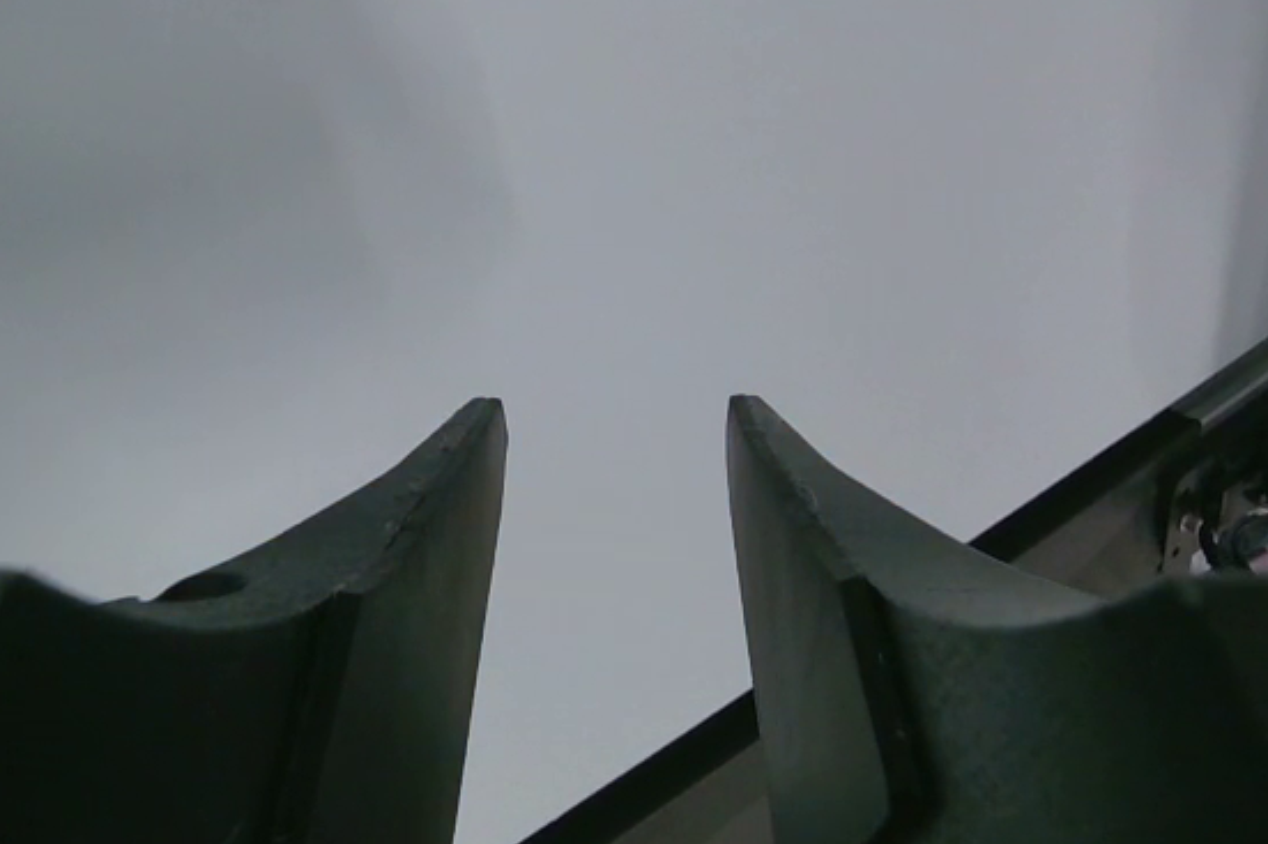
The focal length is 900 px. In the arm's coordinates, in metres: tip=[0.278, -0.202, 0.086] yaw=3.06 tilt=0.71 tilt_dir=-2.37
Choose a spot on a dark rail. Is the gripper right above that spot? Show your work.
Dark rail: at (1167, 442)
Spot straight below the gripper: (447, 280)
Error right in the picture ≈ 0.362 m
Error up in the picture ≈ -0.152 m
Picture right, in the arm's axes = (cos(yaw), sin(yaw)) = (cos(3.06), sin(3.06)) = (-0.997, 0.082)
Picture up, in the arm's axes = (-sin(yaw), cos(yaw)) = (-0.082, -0.997)
Move = error right × picture right + error up × picture up = 0.362 × (-0.997, 0.082) + (-0.152) × (-0.082, -0.997) = (-0.348, 0.181) m
Target = tip + move = (0.278, -0.202) + (-0.348, 0.181) = (-0.070, -0.021) m
Distance to move = √((-0.348)² + 0.181²) = 0.392 m
Lined up (within 0.02 m)? 0.392 ≥ 0.02, so no
